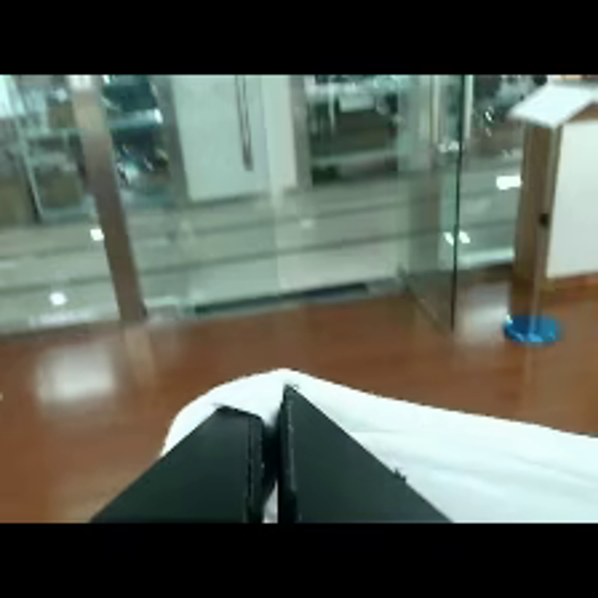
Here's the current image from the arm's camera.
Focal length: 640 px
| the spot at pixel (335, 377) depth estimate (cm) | 133.2 |
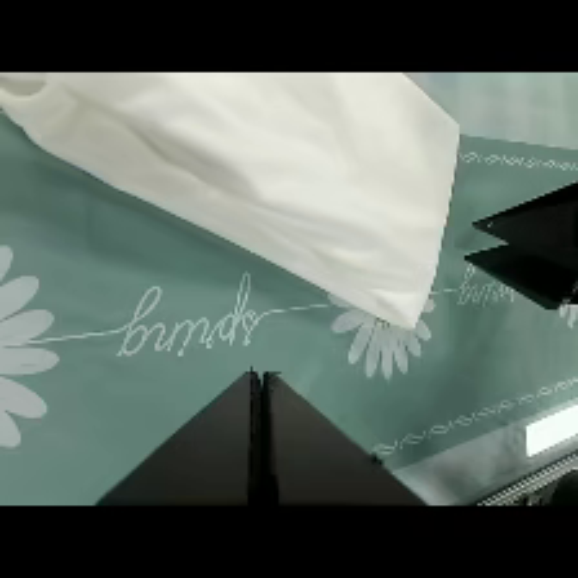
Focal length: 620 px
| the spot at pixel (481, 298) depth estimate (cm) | 55.6 |
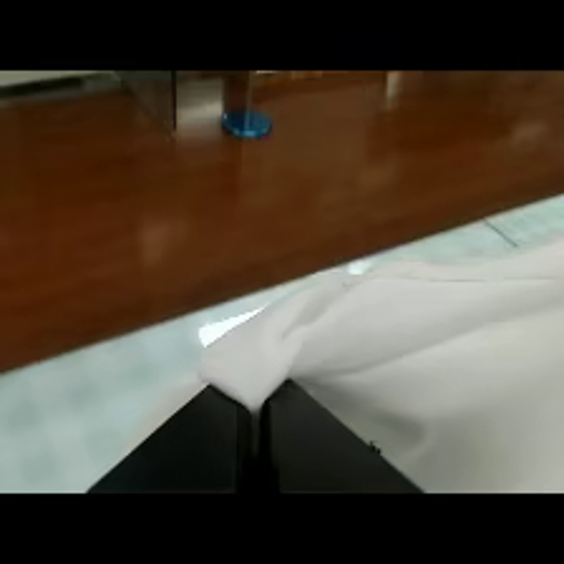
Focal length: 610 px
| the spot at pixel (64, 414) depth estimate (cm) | 76.2 |
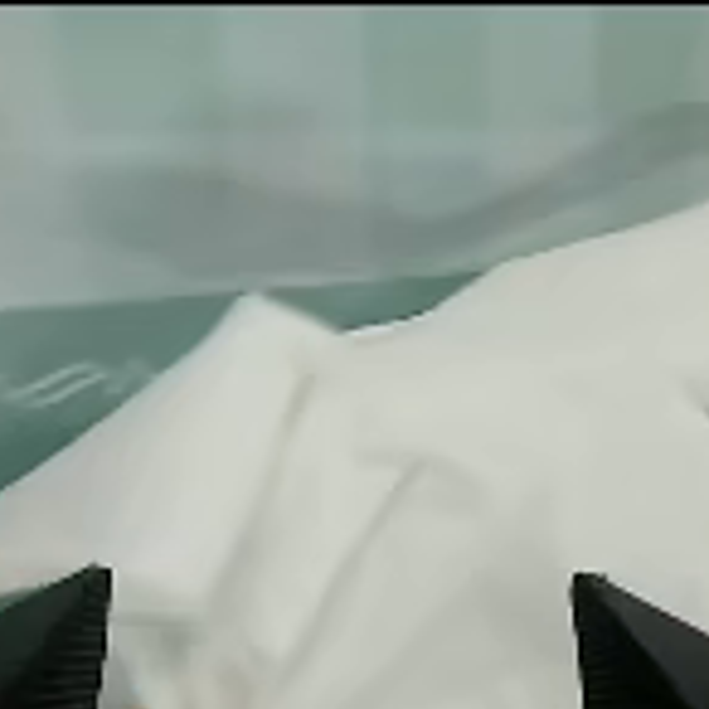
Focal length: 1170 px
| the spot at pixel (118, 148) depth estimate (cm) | 27.1 |
